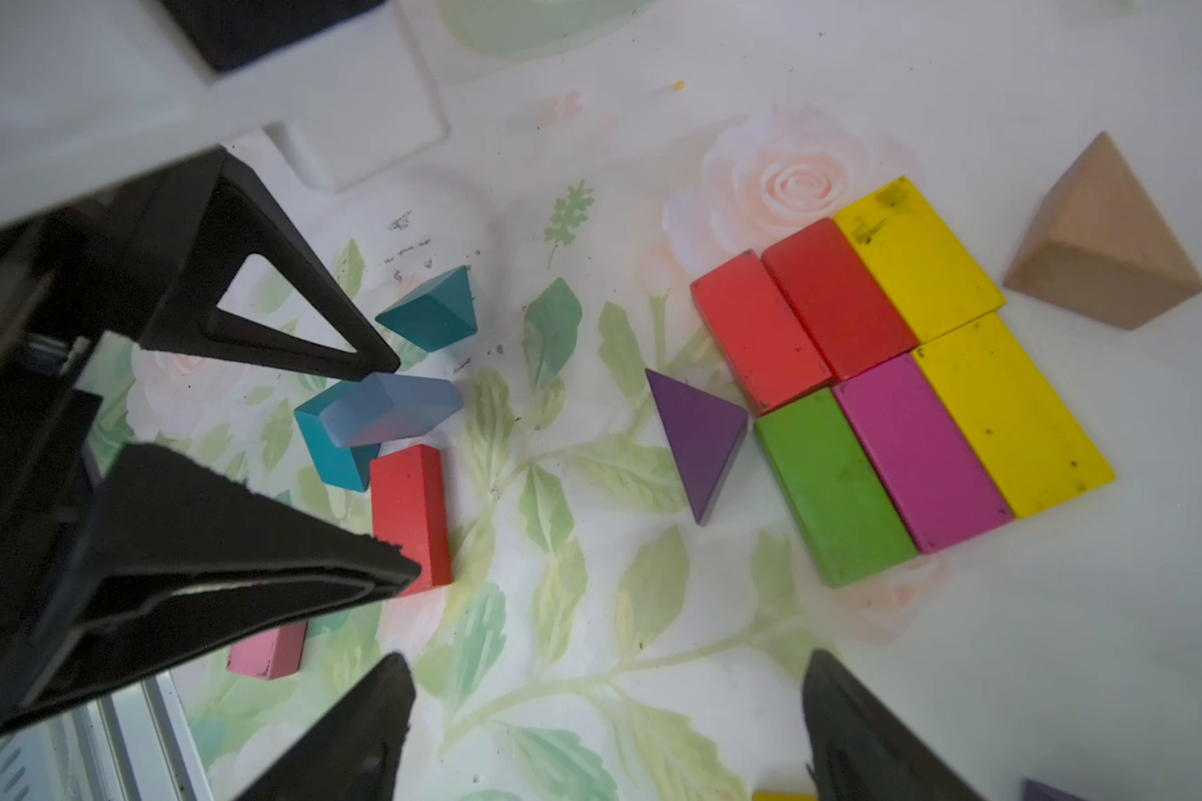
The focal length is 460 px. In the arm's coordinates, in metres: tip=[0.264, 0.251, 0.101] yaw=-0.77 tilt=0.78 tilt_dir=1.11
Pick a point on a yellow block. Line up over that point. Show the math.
Yellow block: pixel (1038, 455)
Going straight down, the gripper lands at: (675, 614)
Error right in the picture ≈ 0.119 m
Error up in the picture ≈ 0.051 m
Picture right, in the arm's axes = (cos(yaw), sin(yaw)) = (cos(-0.77), sin(-0.77)) = (0.718, -0.696)
Picture up, in the arm's axes = (-sin(yaw), cos(yaw)) = (0.696, 0.718)
Move = error right · picture right + error up · picture up = 0.119 · (0.718, -0.696) + 0.051 · (0.696, 0.718) = (0.121, -0.046) m
New position = tip + move = (0.264, 0.251) + (0.121, -0.046) = (0.385, 0.205) m
Length of the move = √(0.121² + (-0.046)²) = 0.129 m
Lined up to begin with (within 0.02 m)? 0.129 ≥ 0.02, so no
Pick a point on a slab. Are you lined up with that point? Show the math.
Slab: pixel (938, 483)
Going straight down, the gripper lands at: (675, 614)
Error right in the picture ≈ 0.090 m
Error up in the picture ≈ 0.043 m
Picture right, in the arm's axes = (cos(yaw), sin(yaw)) = (cos(-0.77), sin(-0.77)) = (0.718, -0.696)
Picture up, in the arm's axes = (-sin(yaw), cos(yaw)) = (0.696, 0.718)
Move = error right · picture right + error up · picture up = 0.090 · (0.718, -0.696) + 0.043 · (0.696, 0.718) = (0.095, -0.032) m
New position = tip + move = (0.264, 0.251) + (0.095, -0.032) = (0.359, 0.219) m
Length of the move = √(0.095² + (-0.032)²) = 0.100 m
Lined up (within 0.02 m)? 0.100 ≥ 0.02, so no
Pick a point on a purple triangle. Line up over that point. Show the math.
Purple triangle: pixel (706, 423)
Going straight down, the gripper lands at: (675, 614)
Error right in the picture ≈ 0.017 m
Error up in the picture ≈ 0.063 m
Picture right, in the arm's axes = (cos(yaw), sin(yaw)) = (cos(-0.77), sin(-0.77)) = (0.718, -0.696)
Picture up, in the arm's axes = (-sin(yaw), cos(yaw)) = (0.696, 0.718)
Move = error right · picture right + error up · picture up = 0.017 · (0.718, -0.696) + 0.063 · (0.696, 0.718) = (0.056, 0.033) m
New position = tip + move = (0.264, 0.251) + (0.056, 0.033) = (0.320, 0.284) m
Length of the move = √(0.056² + 0.033²) = 0.065 m
Lined up to begin with (within 0.02 m)? 0.065 ≥ 0.02, so no
